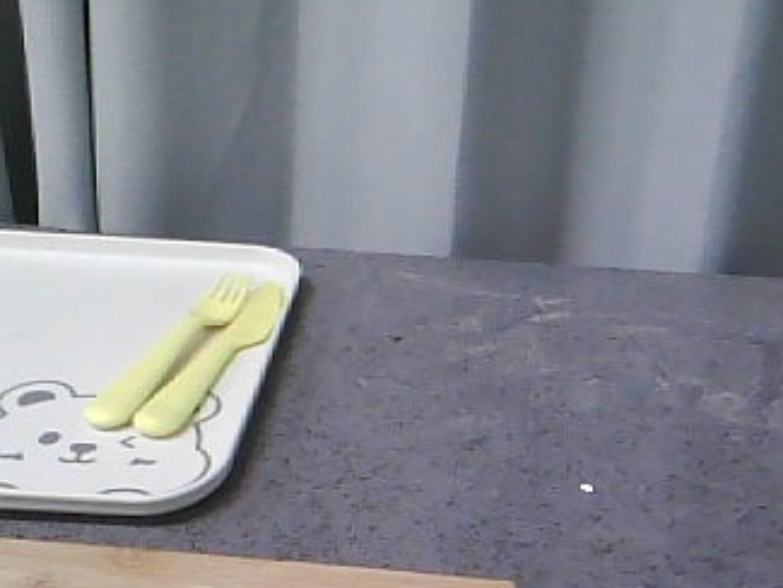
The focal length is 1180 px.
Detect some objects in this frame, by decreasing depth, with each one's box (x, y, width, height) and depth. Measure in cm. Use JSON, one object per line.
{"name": "yellow knife", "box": [133, 284, 151, 155], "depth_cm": 55.5}
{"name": "yellow fork", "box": [84, 275, 167, 154], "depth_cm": 54.7}

